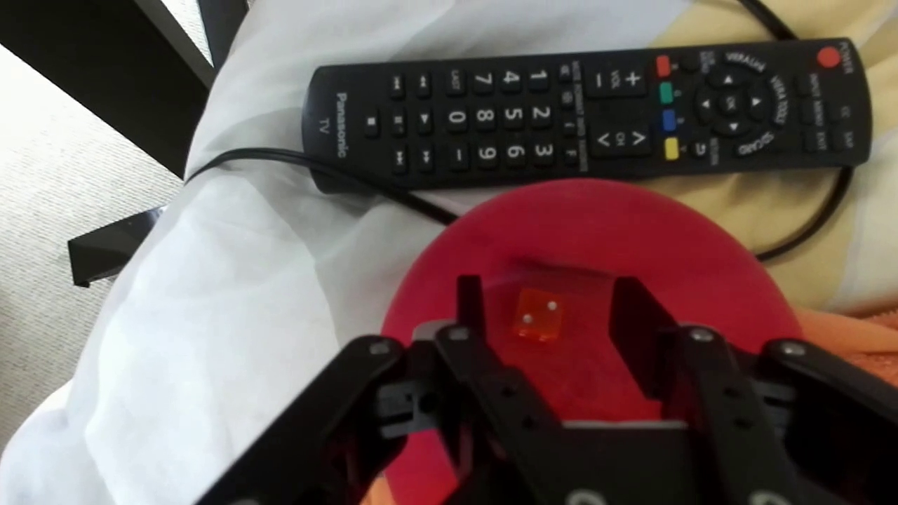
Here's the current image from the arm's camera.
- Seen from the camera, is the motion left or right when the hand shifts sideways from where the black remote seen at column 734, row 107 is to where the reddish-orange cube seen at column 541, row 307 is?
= left
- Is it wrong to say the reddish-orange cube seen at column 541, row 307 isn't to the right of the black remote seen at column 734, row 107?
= no
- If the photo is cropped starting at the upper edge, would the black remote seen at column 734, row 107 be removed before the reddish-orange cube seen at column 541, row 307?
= yes
